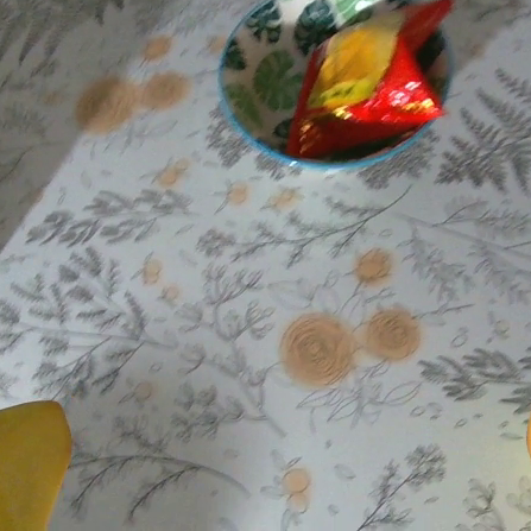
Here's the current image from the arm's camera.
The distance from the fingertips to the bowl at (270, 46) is 9.3 inches.
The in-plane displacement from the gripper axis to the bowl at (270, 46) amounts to 0.5 inches to the left and 2.5 inches up.
